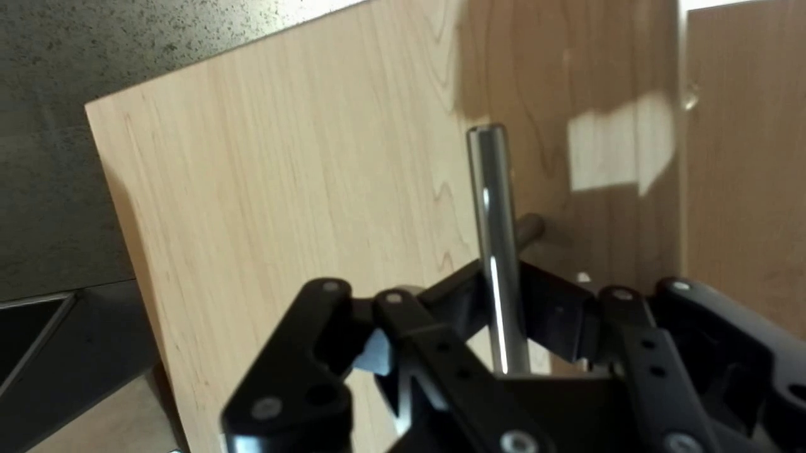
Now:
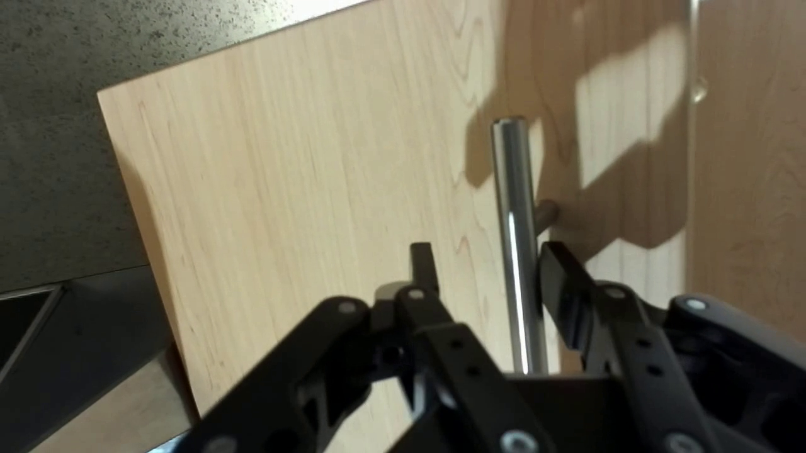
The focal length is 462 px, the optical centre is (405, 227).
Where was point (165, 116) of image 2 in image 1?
[150, 129]
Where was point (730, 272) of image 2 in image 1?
[764, 303]
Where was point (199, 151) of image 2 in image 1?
[182, 165]
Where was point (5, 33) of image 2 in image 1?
[27, 46]
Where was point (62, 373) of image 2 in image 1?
[66, 382]
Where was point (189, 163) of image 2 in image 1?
[173, 177]
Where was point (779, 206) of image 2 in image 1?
out of view
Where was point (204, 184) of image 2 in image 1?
[188, 199]
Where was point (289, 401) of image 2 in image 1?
on the gripper
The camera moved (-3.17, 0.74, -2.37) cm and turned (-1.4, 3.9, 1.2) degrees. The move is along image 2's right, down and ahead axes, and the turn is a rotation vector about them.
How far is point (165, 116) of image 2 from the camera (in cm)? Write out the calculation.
In image 1: (150, 129)
Lens distortion: small
Without the rotation = (150, 129) rotated by (1.4, -3.9, -1.2) degrees = (103, 119)
Disparity in x = 103 − 165 = -62 px
Pixels from centre = 103 − 405 = -302 px
Depth = (focal length × move right − pixels from centre × move ahead) / disparity = (462 × (-3.17) − (-302) × (-2.37)) / (-62) = (-1464.54 − 715.74) / (-62) = -2180.28 / (-62) = 35.2 cm
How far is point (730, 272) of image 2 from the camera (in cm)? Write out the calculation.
In image 1: (764, 303)
Lens distortion: small
Without the rotation = (764, 303) rotated by (1.4, -3.9, -1.2) degrees = (716, 281)
Disparity in x = 716 − 730 = -14 px
Pixels from centre = 716 − 405 = 311 px
Depth = (focal length × move right − pixels from centre × move ahead) / disparity = (462 × (-3.17) − 311 × (-2.37)) / (-14) = (-1464.54 − (-737.07)) / (-14) = -727.47 / (-14) = 52.0 cm
